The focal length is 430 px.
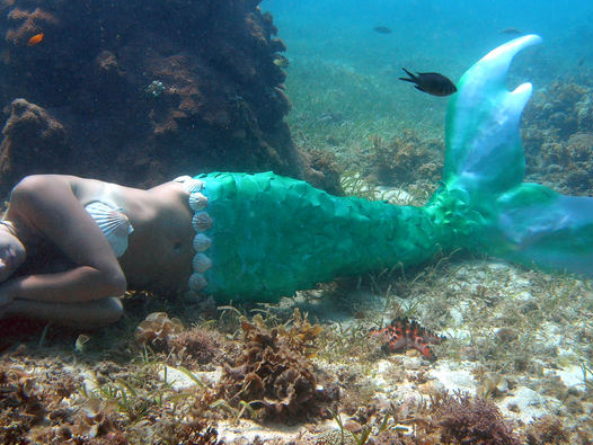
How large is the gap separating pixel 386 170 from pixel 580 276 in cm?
384

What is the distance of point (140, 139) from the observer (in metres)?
5.43

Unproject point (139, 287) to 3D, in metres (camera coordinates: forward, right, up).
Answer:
(4.02, -1.50, -0.62)

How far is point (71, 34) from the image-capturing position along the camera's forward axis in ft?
17.6

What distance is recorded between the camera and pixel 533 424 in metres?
2.95

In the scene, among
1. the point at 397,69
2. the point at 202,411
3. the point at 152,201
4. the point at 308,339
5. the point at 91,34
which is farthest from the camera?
the point at 397,69

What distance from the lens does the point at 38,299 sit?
3191 millimetres

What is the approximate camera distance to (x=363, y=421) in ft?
9.16

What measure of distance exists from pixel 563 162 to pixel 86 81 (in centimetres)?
962

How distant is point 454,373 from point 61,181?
12.0ft

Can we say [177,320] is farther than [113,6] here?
No

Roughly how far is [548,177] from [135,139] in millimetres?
8414

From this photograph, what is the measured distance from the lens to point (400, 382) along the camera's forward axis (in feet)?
11.2

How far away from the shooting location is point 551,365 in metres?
4.00

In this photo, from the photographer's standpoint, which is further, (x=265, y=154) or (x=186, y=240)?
(x=265, y=154)

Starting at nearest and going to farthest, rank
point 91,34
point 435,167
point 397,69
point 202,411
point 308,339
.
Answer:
1. point 202,411
2. point 308,339
3. point 91,34
4. point 435,167
5. point 397,69

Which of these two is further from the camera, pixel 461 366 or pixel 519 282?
pixel 519 282

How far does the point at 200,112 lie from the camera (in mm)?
5509

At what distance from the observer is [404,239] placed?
521 cm

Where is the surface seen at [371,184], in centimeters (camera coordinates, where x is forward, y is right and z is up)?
(817, 142, 74)

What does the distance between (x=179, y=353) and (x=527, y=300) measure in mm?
3987

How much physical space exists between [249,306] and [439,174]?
5.47m

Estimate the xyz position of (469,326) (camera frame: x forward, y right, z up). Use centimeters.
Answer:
(458, 181, -108)
